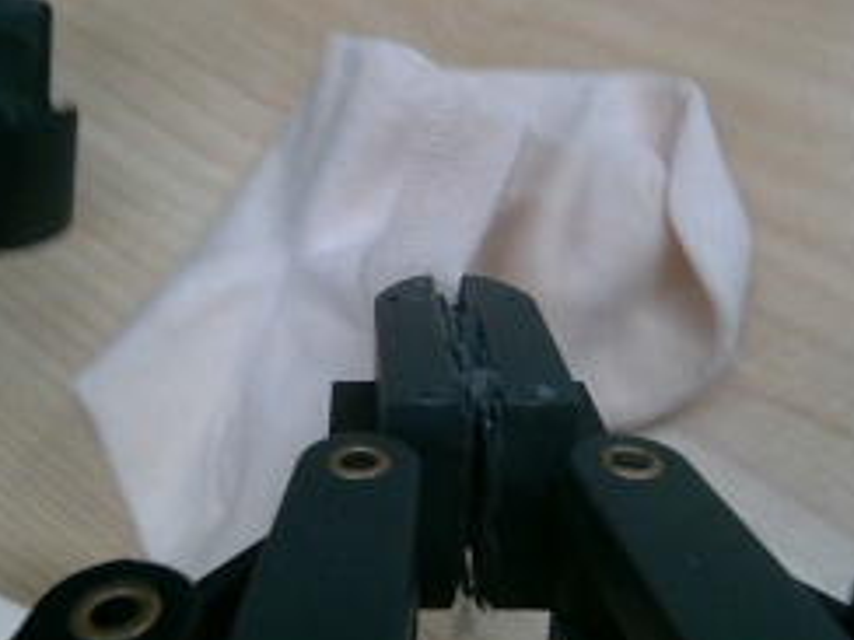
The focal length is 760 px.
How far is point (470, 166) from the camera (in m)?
0.124
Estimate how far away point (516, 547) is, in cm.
7.7
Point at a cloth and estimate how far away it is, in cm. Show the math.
Position in the image: (519, 176)
Opposite edges: (89, 367), (719, 154)
Apparent span = sqrt((719 - 89)^2 + (367 - 154)^2) = 665 px
True span: about 12.9 cm
Depth = focal length * true span / apparent span = 760 * 12.9 / 665 = 14.7 cm
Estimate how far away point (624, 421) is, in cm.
12.8
